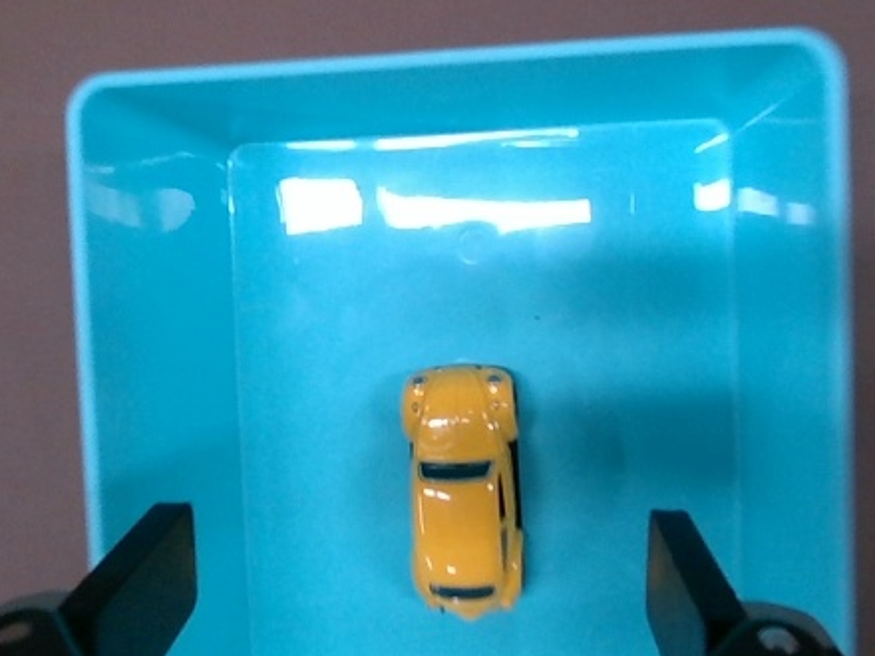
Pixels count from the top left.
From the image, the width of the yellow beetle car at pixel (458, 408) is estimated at 4.4 centimetres.
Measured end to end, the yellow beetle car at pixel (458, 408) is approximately 10.5 centimetres.
